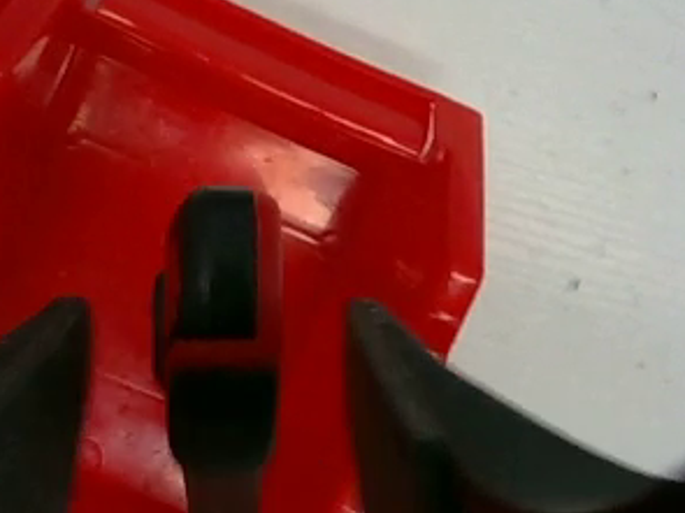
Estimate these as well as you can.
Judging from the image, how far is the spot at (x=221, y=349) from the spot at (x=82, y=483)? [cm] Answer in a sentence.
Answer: My estimate is 14.6 centimeters.
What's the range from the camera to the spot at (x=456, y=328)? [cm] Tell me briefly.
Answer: Approximately 19.9 centimeters.
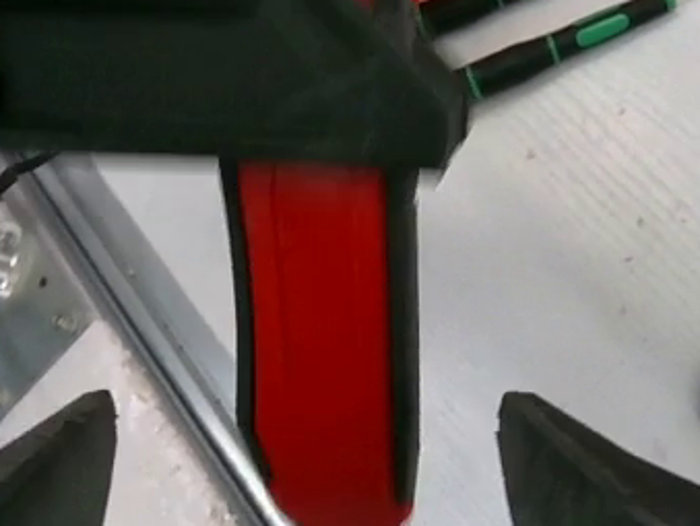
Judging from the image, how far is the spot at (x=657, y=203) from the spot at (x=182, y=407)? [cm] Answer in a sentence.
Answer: My estimate is 23.0 centimeters.
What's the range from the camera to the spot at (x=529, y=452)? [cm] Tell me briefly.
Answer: Approximately 13.2 centimeters.
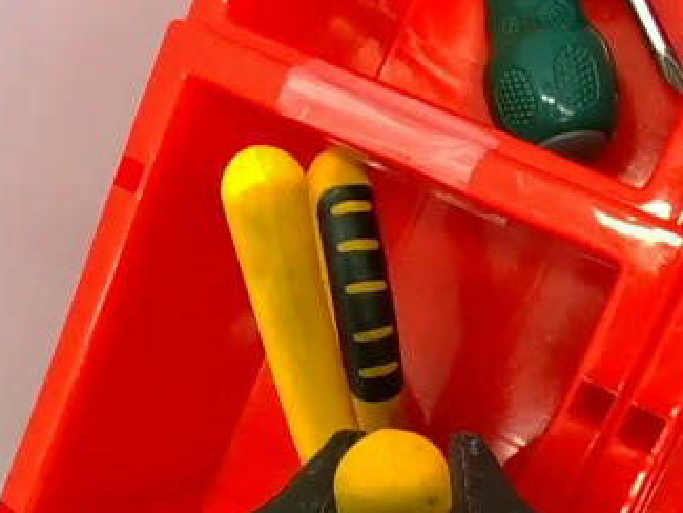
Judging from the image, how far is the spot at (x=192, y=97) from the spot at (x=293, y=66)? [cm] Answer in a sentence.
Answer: My estimate is 2.5 centimeters.
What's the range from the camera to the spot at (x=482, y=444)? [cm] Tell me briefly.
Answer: Approximately 13.3 centimeters.
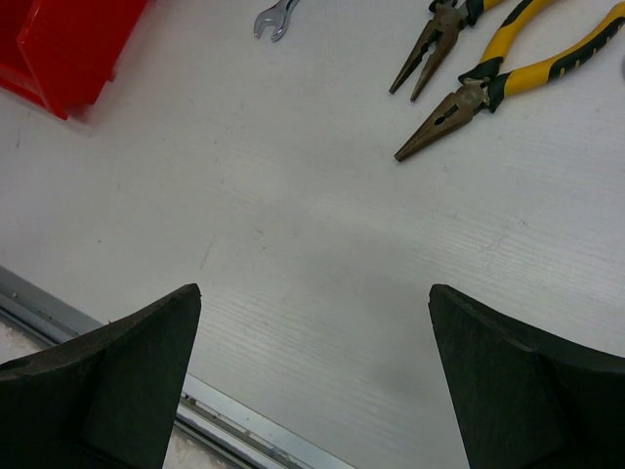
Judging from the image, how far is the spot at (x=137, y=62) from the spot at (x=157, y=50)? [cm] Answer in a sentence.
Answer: My estimate is 2.4 centimeters.
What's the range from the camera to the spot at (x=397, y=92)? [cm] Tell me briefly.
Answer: Approximately 27.4 centimeters.
